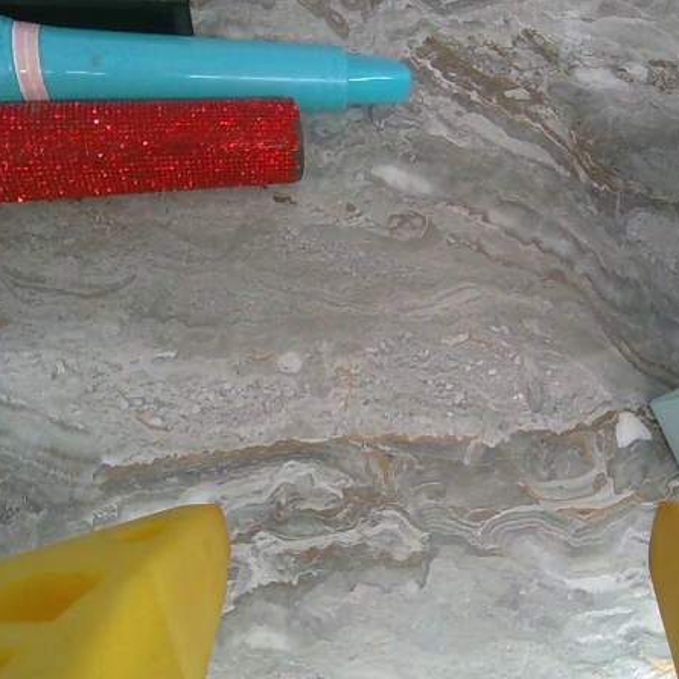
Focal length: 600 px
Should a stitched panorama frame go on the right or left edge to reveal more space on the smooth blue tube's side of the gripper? left
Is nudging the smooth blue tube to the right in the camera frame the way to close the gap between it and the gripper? yes
